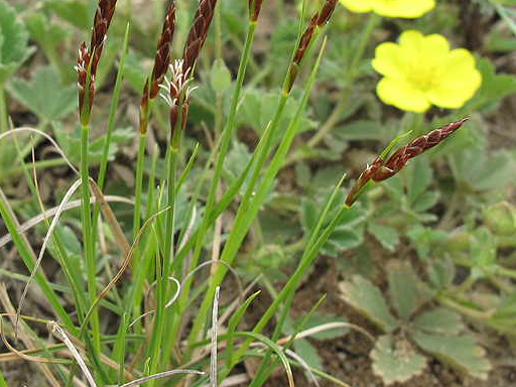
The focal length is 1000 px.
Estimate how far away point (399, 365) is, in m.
0.207
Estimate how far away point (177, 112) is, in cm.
14.3
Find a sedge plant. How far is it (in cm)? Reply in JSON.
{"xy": [158, 258], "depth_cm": 15.4}
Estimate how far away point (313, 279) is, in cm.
22.7
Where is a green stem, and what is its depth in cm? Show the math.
Pixel: (221, 156)
Edge pixels: (184, 301), (253, 23)
Apparent span = sqrt((253 - 184)^2 + (301 - 23)^2) = 286 px
Physical span: about 4.6 cm
Depth = focal length * physical span / apparent span = 1000 * 4.6 / 286 = 16.1 cm
